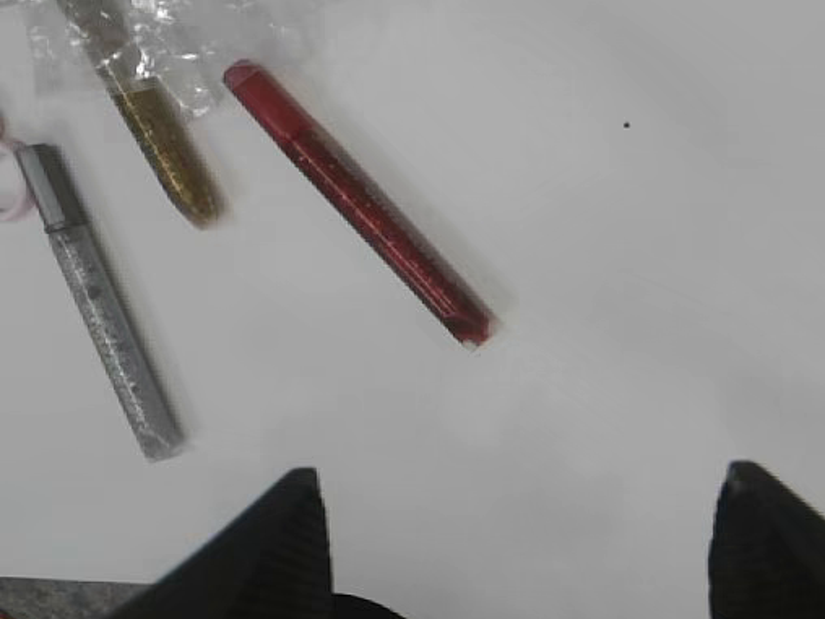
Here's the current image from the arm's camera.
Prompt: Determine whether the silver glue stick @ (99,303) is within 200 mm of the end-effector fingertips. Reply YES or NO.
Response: NO

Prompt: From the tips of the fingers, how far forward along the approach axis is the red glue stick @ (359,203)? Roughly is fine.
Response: roughly 7 in

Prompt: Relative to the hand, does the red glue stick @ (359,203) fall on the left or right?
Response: left

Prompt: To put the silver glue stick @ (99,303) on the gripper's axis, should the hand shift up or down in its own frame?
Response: down

